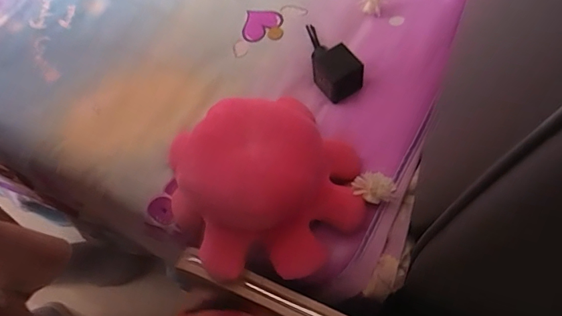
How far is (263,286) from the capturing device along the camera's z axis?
426 mm

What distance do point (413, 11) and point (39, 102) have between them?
1.623 ft

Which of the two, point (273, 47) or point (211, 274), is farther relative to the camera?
point (273, 47)

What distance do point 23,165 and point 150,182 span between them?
18.5cm

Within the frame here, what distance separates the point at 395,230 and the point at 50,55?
0.48 meters

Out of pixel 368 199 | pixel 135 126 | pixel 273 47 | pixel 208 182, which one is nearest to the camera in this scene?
pixel 208 182

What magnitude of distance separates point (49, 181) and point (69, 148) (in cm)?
8.4

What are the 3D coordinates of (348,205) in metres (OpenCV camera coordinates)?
(0.065, 0.046, 0.422)

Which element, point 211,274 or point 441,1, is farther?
point 441,1

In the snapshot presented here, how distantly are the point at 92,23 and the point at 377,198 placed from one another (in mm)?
443

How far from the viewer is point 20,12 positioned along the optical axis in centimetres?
60.3

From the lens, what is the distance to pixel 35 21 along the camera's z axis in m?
0.59

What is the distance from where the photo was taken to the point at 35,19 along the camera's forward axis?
23.43 inches

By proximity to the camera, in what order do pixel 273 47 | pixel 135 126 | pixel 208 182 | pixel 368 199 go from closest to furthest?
pixel 208 182 → pixel 368 199 → pixel 135 126 → pixel 273 47

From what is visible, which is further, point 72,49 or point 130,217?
point 72,49

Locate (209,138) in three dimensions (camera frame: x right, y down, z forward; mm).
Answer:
(-62, -17, 375)

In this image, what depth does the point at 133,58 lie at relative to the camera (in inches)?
21.57

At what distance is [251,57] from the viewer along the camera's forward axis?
55.8 centimetres

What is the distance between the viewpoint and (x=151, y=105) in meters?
0.51

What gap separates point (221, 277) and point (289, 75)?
0.26 meters

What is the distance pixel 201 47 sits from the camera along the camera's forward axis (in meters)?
0.57

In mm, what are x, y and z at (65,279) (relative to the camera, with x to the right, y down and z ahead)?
(-445, 251, 897)

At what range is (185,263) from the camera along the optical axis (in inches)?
17.84
